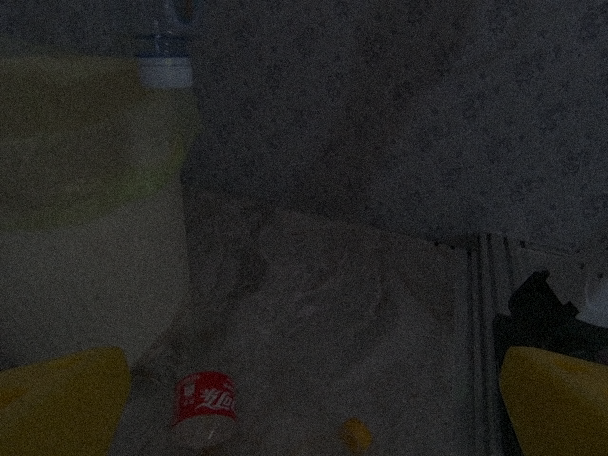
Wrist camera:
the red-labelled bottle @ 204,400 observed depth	34.9 centimetres
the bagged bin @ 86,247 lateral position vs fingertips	18.9 centimetres left
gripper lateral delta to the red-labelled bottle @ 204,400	10.1 centimetres left
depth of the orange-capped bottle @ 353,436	34.8 centimetres
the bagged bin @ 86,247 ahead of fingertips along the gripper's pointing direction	20.1 centimetres
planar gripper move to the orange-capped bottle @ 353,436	3.9 centimetres right, then 25.5 centimetres down
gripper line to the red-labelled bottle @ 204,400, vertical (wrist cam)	22.5 centimetres down
